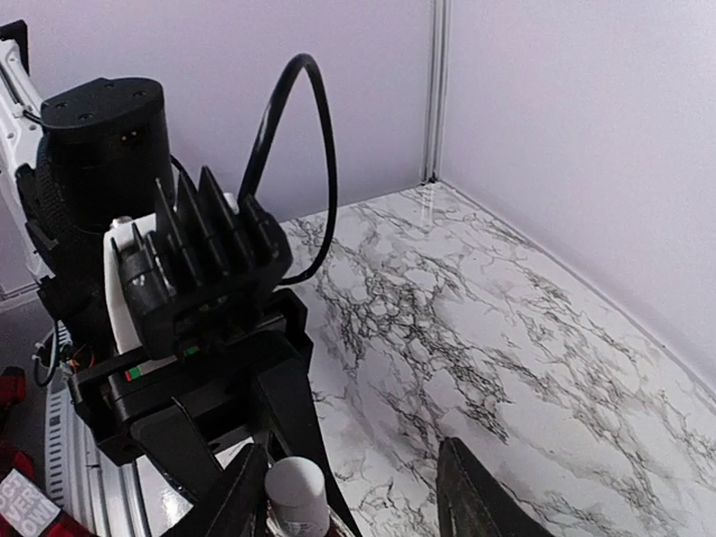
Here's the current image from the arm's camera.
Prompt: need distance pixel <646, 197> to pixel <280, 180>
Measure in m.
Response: They're about 0.658 meters apart.

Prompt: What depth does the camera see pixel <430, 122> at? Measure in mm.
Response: About 852 millimeters.

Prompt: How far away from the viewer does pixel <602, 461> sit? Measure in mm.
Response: The depth is 335 millimeters.

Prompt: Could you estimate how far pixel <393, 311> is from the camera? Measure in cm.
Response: Around 54.2 centimeters.

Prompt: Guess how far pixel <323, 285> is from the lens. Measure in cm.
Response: Its depth is about 58.9 centimeters.

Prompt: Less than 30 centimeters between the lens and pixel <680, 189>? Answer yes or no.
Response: no

